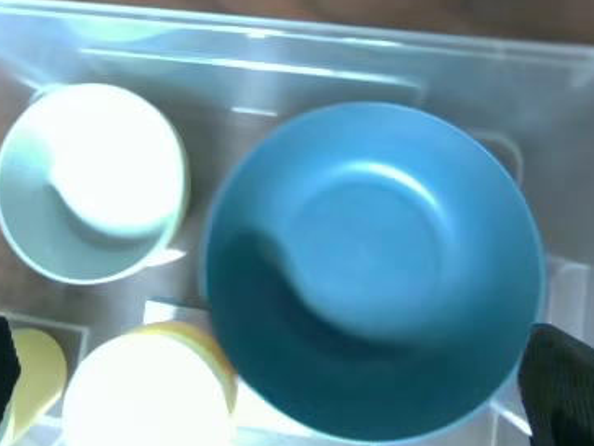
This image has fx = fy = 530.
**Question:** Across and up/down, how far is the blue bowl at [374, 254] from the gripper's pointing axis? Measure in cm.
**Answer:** Aligning the claw with the blue bowl at [374, 254] in the tool frame takes 7.0 centimetres right and 11.2 centimetres down.

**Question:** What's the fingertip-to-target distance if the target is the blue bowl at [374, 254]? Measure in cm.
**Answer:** The gap between the jaw tips and the blue bowl at [374, 254] is about 24.4 centimetres.

